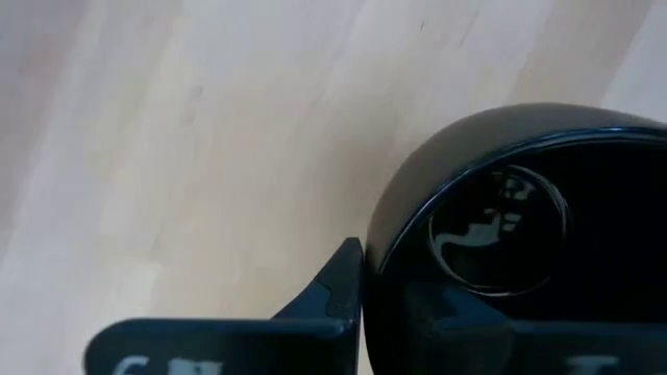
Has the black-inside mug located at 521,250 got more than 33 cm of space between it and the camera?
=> No.
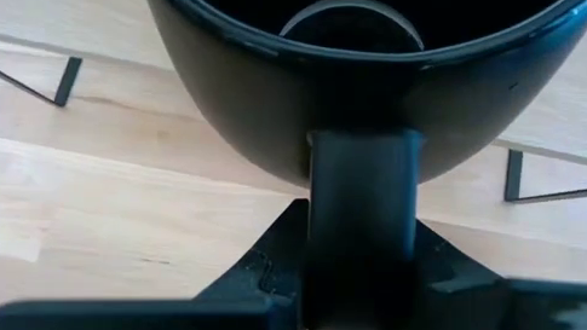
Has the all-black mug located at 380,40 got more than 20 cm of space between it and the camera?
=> No.
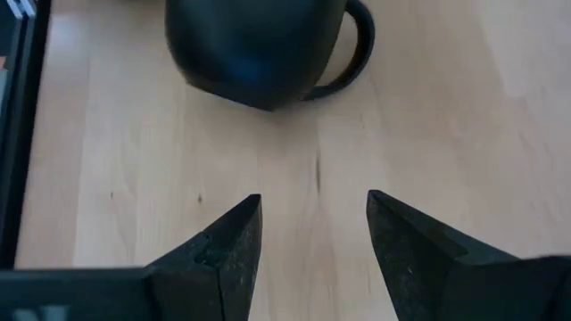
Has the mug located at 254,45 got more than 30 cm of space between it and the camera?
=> No.
